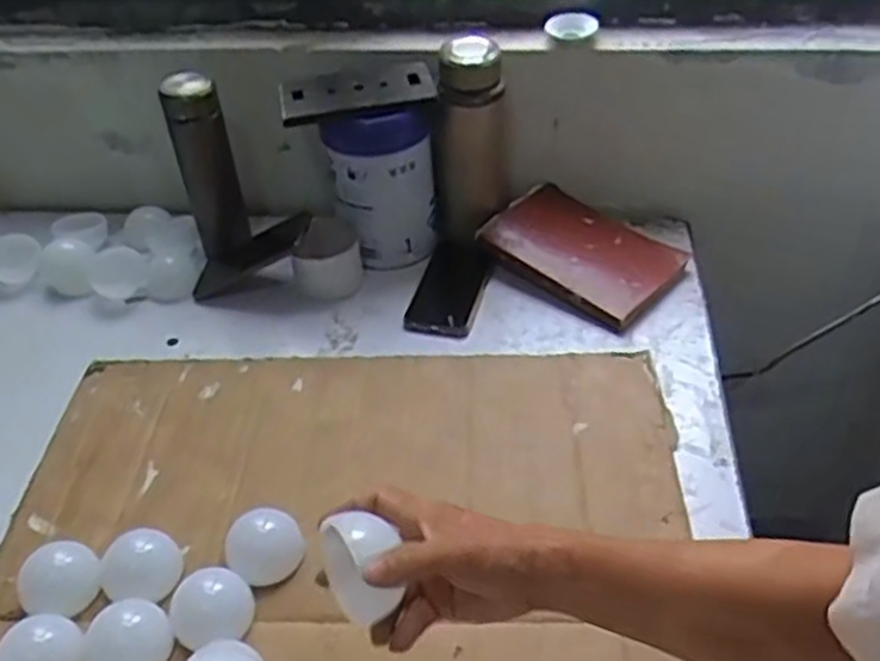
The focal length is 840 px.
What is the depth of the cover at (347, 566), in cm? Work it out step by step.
Edges: (362, 510), (362, 626)
Actual size ≈ 7.0 cm
Size in pixels = 626 - 510 = 116 px
Depth = focal length · actual size / size in pixels = 840 · 7.0 / 116 = 50.7 cm
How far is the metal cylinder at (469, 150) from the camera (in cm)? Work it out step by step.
Edges: (466, 36), (473, 239)
Actual size ≈ 23.5 cm
Size in pixels = √((473 - 466)² + (239 - 36)²) = 203 px
Depth = focal length · actual size / size in pixels = 840 · 23.5 / 203 = 97.2 cm
